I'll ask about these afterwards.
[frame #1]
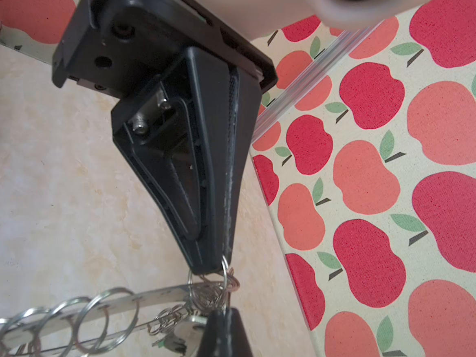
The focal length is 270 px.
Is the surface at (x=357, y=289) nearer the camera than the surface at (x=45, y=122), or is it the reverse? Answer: The surface at (x=45, y=122).
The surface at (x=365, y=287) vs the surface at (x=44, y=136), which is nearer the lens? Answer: The surface at (x=44, y=136).
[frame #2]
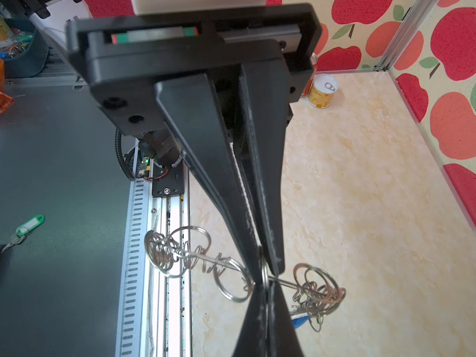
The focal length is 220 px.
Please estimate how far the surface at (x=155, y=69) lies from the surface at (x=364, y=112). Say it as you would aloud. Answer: Seventy-three centimetres.
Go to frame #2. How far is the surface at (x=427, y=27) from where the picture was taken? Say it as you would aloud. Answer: Fifty-eight centimetres.
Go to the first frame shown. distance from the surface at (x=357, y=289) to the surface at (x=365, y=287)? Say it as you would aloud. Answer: Two centimetres.
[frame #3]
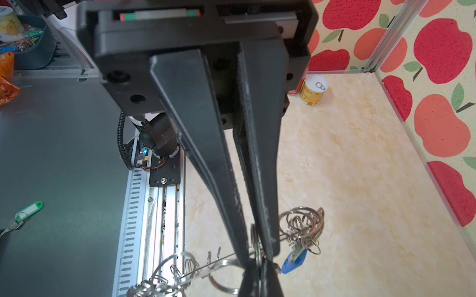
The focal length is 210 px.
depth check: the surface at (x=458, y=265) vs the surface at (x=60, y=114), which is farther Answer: The surface at (x=60, y=114).
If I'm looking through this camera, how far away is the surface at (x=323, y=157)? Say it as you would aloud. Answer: Sixty centimetres.
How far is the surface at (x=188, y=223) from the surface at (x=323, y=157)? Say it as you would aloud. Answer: Forty centimetres.
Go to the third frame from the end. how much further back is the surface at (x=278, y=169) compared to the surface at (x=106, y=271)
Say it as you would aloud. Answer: Forty-seven centimetres.
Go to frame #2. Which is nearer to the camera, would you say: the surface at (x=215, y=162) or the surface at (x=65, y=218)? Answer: The surface at (x=215, y=162).
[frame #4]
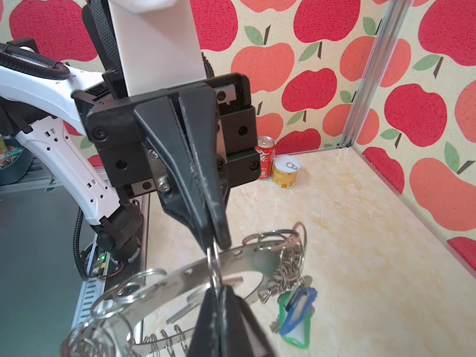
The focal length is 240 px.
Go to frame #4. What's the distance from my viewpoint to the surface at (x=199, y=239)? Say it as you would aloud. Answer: Nine centimetres.
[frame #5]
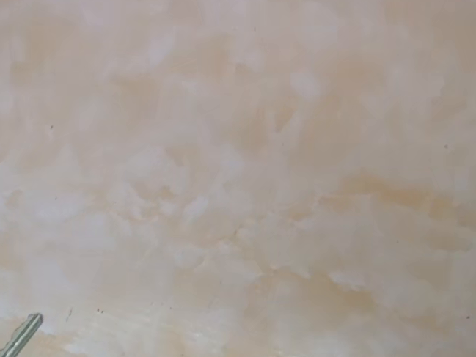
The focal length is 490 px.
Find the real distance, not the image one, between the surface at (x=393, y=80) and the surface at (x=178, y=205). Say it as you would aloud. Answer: Twelve centimetres.
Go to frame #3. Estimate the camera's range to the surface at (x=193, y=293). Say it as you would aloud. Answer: Forty-four centimetres.
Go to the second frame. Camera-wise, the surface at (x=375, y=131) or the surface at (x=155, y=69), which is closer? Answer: The surface at (x=155, y=69).
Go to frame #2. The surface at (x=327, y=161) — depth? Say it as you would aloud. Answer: Fifty-eight centimetres.
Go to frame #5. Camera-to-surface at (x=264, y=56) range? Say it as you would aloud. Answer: Twenty-seven centimetres.
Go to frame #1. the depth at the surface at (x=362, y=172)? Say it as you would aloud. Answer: Seventy-one centimetres.
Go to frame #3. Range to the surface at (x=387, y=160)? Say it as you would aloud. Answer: Sixty centimetres.
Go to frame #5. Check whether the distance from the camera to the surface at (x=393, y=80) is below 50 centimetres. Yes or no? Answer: Yes.
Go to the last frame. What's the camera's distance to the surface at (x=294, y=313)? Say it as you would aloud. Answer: Twenty-three centimetres.
